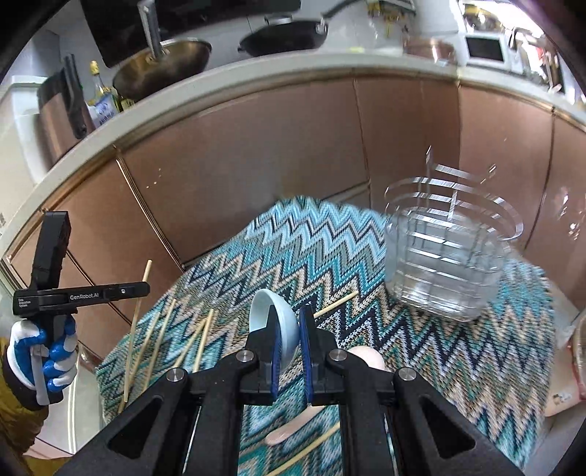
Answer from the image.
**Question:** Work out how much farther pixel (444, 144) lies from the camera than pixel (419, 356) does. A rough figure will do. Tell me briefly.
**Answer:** Looks like 46 cm.

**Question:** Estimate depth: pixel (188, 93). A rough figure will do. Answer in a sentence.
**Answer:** Pixel (188, 93) sits about 31 cm away.

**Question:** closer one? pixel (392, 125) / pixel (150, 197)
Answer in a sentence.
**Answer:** Pixel (150, 197) sits closer.

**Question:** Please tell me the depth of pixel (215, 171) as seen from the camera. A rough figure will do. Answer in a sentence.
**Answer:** The depth is 43 cm.

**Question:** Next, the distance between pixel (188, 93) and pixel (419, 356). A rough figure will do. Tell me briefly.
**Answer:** About 55 cm, straight-line.

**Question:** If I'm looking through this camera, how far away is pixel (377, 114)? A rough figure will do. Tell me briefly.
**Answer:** Somewhere near 50 cm.

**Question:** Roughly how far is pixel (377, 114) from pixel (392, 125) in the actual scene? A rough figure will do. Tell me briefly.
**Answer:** Best guess: 7 cm.

